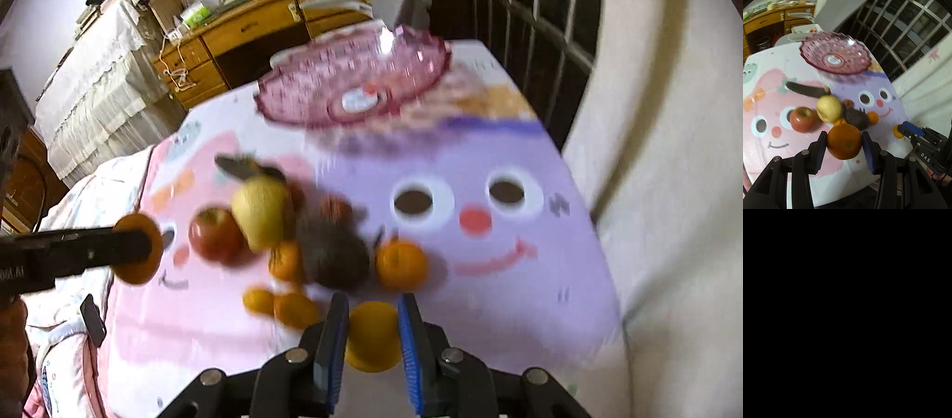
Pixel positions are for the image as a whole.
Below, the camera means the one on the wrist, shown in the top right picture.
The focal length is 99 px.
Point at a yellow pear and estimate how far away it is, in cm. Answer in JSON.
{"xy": [829, 108], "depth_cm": 22.7}
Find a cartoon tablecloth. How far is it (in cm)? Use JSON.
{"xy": [771, 96], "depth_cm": 25.7}
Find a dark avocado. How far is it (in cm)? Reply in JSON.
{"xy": [856, 118], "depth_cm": 26.4}
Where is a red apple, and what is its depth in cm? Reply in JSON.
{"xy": [802, 119], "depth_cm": 21.5}
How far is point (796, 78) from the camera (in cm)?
30.3
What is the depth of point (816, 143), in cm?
9.4
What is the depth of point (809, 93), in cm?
27.5
